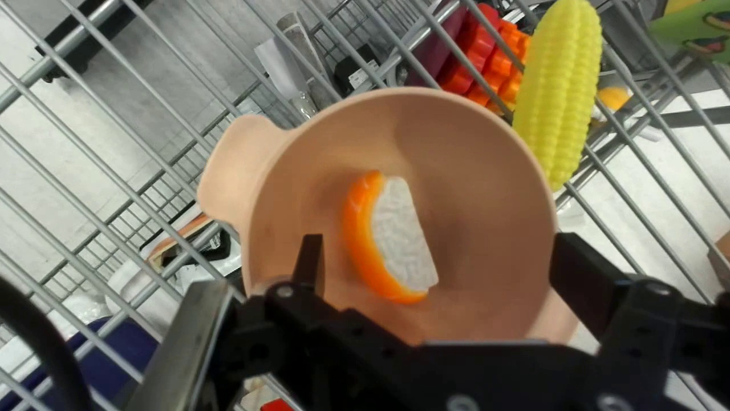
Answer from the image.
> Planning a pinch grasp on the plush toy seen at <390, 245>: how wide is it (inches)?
My estimate is 1.4 in.
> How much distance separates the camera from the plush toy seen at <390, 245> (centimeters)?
Roughly 19.3 cm from the viewpoint.
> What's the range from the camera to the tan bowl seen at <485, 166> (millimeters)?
It's about 180 mm away.
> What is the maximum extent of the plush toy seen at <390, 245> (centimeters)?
I'd guess 6.1 cm.
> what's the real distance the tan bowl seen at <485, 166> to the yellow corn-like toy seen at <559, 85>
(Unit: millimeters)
approx 52 mm
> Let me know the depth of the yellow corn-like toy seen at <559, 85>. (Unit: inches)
7.4 in, roughly.
